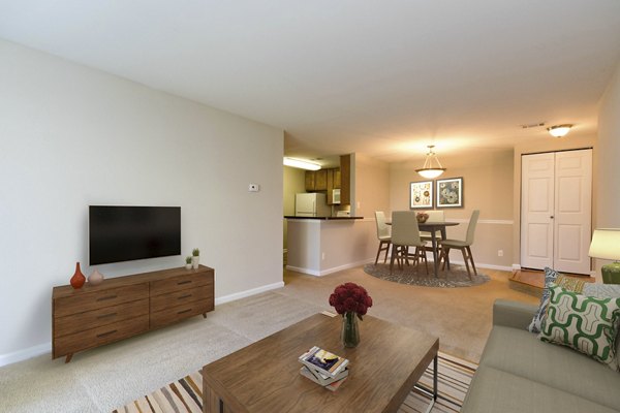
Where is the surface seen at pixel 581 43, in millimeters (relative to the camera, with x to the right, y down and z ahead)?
(1964, -1179, 1980)

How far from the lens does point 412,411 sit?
1570 mm

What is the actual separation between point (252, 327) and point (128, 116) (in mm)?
2365

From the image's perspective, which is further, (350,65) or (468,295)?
(468,295)

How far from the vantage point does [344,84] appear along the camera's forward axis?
8.68ft

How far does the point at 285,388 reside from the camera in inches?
47.1

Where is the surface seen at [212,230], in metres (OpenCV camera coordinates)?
(-1.17, 0.29, 3.28)

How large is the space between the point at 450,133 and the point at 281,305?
351 cm

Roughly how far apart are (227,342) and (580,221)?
551cm

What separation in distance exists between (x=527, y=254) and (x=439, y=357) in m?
3.96

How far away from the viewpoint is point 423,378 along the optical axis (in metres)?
1.87

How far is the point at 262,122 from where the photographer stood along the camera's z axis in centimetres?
379

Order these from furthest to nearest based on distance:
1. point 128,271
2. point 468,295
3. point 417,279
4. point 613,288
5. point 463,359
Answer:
1. point 417,279
2. point 468,295
3. point 128,271
4. point 463,359
5. point 613,288

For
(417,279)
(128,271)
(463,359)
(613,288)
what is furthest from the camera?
(417,279)

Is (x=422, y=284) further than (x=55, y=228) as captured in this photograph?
Yes

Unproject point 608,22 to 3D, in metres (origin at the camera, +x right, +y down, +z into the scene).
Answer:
(1.91, -1.18, 1.75)

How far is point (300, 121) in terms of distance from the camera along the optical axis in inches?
147

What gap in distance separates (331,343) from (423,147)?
14.6 ft

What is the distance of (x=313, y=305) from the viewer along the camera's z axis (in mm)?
3318

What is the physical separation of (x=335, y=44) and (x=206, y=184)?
207 cm

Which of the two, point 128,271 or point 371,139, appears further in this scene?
point 371,139

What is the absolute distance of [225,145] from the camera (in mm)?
3404

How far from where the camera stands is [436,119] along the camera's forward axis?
357 cm
